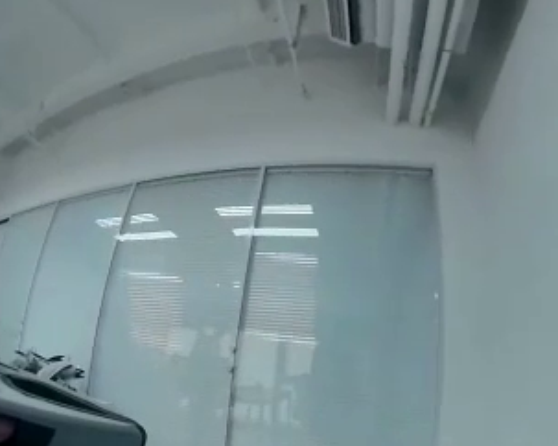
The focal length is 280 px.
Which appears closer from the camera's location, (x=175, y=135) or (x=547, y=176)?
(x=547, y=176)

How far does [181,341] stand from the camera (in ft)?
4.863

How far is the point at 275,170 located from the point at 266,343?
1119mm

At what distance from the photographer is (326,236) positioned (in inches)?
62.81

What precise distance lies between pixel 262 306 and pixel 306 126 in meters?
1.290

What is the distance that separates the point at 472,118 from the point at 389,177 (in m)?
0.776

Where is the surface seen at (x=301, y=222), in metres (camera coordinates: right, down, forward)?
(0.129, -0.008, 1.682)

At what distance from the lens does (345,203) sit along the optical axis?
1677 mm

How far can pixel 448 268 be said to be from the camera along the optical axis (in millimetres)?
1292

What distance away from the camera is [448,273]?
4.188 feet

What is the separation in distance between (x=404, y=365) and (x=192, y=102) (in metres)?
2.623

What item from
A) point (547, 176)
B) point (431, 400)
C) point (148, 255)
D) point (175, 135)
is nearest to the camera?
point (547, 176)

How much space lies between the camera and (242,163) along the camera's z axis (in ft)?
6.502

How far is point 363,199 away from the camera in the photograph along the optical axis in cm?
166.2

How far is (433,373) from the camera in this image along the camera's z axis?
1.082 metres

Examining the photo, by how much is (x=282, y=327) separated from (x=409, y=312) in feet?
2.227

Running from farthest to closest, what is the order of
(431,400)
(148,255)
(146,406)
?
(148,255) > (146,406) > (431,400)

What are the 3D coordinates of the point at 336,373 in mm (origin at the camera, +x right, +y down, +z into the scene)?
(273, 729, 1206)

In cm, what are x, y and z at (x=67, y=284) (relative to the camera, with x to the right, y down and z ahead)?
(-167.2, 36.8, 194.3)

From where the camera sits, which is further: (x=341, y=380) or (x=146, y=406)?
(x=146, y=406)

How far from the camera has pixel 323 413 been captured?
1.119m

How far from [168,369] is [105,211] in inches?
55.65

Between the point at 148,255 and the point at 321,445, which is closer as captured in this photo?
the point at 321,445
